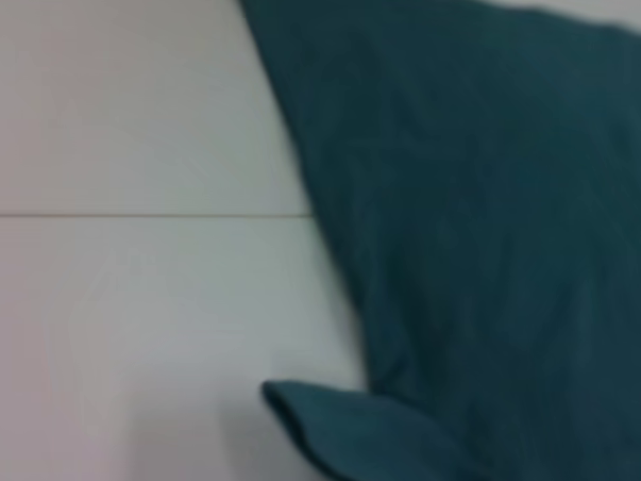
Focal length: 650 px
**Please tell me the depth of the point at (x=629, y=265) as seen from the camera. Round it. Tell me briefly.**
Somewhere near 41 centimetres.

**Distance of the point at (x=429, y=206) from the lens? Round it. Tell me briefly.**
40 centimetres from the camera.

**How far into the scene is the point at (x=336, y=255), counting from the camera? Round it. Tell me briefly.**
35 centimetres from the camera.

**Now find how far the point at (x=129, y=476) is from the point at (x=119, y=139). Round it. Tell me briefly.**
About 19 centimetres apart.

**Is the point at (x=129, y=476) or is the point at (x=119, y=139) the farther one from the camera? Answer in a sentence.**
The point at (x=119, y=139) is deeper.

